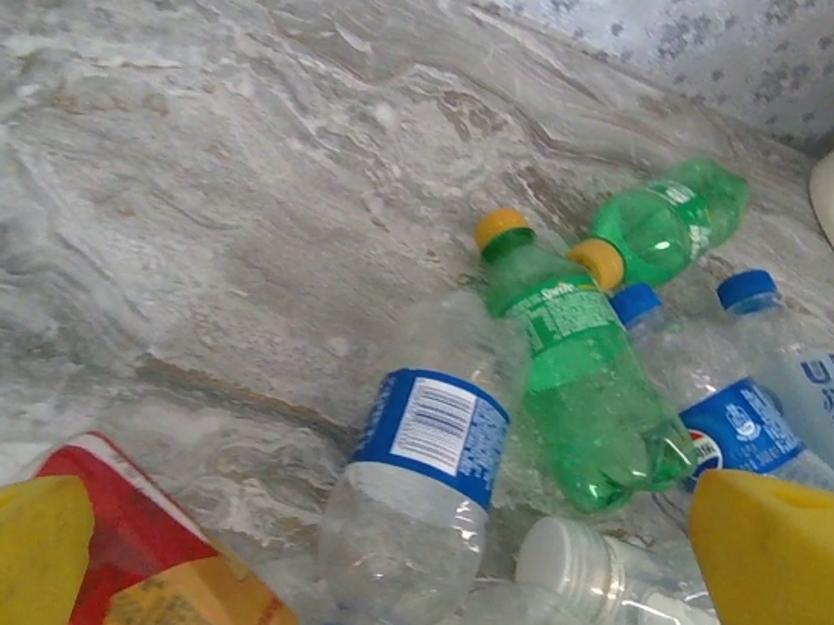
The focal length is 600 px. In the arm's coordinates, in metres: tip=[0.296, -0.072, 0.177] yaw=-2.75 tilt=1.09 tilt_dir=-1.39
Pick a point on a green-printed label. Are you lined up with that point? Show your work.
Green-printed label: at (688, 204)
Going straight down, the gripper lands at: (249, 594)
Offset right in the picture ≈ 0.225 m
Offset up in the picture ≈ 0.212 m
Picture right, in the arm's axes = (cos(yaw), sin(yaw)) = (cos(-2.75), sin(-2.75)) = (-0.924, -0.382)
Picture up, in the arm's axes = (-sin(yaw), cos(yaw)) = (0.382, -0.924)
Move = offset right * picture right + offset up * picture up = 0.225 * (-0.924, -0.382) + 0.212 * (0.382, -0.924) = (-0.127, -0.282) m
Target = tip + move = (0.296, -0.072) + (-0.127, -0.282) = (0.169, -0.354) m
Length of the move = sqrt((-0.127)^2 + (-0.282)^2) = 0.309 m
Lined up (within 0.02 m)? 0.309 >= 0.02, so no
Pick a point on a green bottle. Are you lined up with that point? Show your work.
Green bottle: at (610, 440)
Going straight down, the gripper lands at: (249, 594)
Offset right in the picture ≈ 0.142 m
Offset up in the picture ≈ 0.065 m
Picture right, in the arm's axes = (cos(yaw), sin(yaw)) = (cos(-2.75), sin(-2.75)) = (-0.924, -0.382)
Picture up, in the arm's axes = (-sin(yaw), cos(yaw)) = (0.382, -0.924)
Move = offset right * picture right + offset up * picture up = 0.142 * (-0.924, -0.382) + 0.065 * (0.382, -0.924) = (-0.106, -0.114) m
Target = tip + move = (0.296, -0.072) + (-0.106, -0.114) = (0.190, -0.186) m
Length of the move = sqrt((-0.106)^2 + (-0.114)^2) = 0.156 m
Lined up (within 0.02 m)? 0.156 >= 0.02, so no
